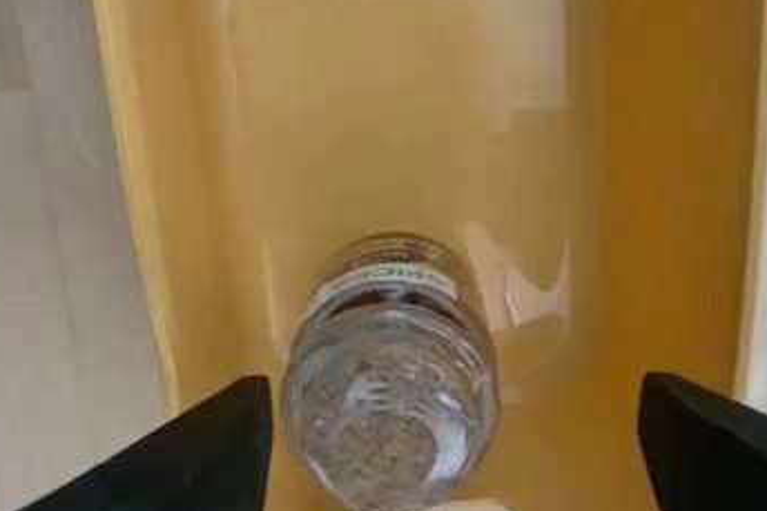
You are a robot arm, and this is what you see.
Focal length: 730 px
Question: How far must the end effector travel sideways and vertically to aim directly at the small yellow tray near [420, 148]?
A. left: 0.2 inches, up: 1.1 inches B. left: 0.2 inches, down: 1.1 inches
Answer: A. left: 0.2 inches, up: 1.1 inches

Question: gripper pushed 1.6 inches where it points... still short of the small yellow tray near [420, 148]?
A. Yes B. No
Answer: A. Yes

